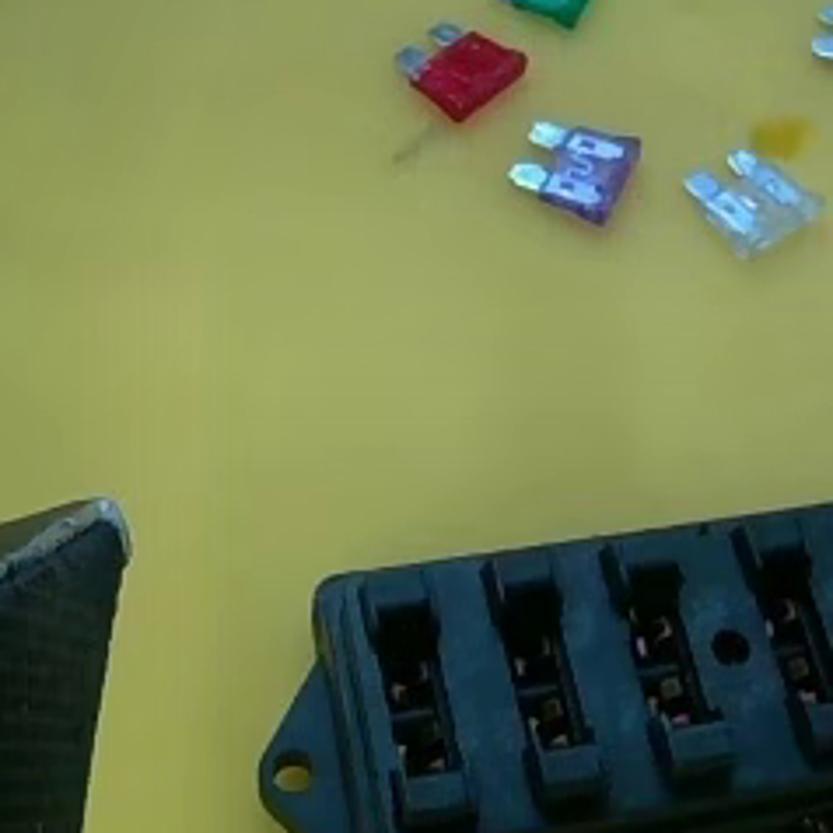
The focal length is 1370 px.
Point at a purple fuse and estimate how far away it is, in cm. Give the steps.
Location: (589, 169)
Edges: (532, 142), (623, 187)
Apparent size = sqrt((623 - 532)**2 + (187 - 142)**2) = 102 px
True size ~ 1.8 cm
Distance from the camera = focal length * true size / apparent size = 1370 * 1.8 / 102 = 24.2 cm
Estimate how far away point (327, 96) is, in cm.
24.3
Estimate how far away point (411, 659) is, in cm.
16.5
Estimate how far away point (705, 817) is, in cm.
15.9
